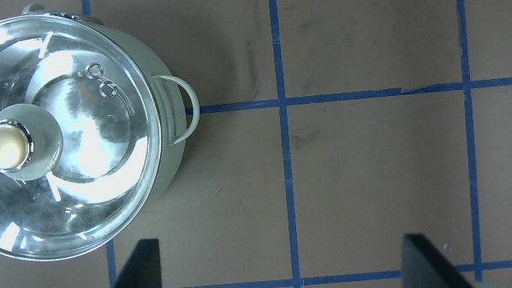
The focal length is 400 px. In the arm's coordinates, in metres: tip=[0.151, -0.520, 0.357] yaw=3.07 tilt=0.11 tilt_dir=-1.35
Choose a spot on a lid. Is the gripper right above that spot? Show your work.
Lid: at (42, 147)
Where the gripper would land: (268, 146)
Gap right in the picture: about -0.197 m
Gap up in the picture: about 0.022 m
Picture right, in the arm's axes = (cos(yaw), sin(yaw)) = (cos(3.07), sin(3.07)) = (-0.997, 0.072)
Picture up, in the arm's axes = (-sin(yaw), cos(yaw)) = (-0.072, -0.997)
Move = gap right * picture right + gap up * picture up = -0.197 * (-0.997, 0.072) + 0.022 * (-0.072, -0.997) = (0.195, -0.036) m
Target = tip + move = (0.151, -0.520) + (0.195, -0.036) = (0.346, -0.556) m
Distance to move = sqrt(0.195^2 + (-0.036)^2) = 0.198 m
Lined up (within 0.02 m)? 0.198 >= 0.02, so no
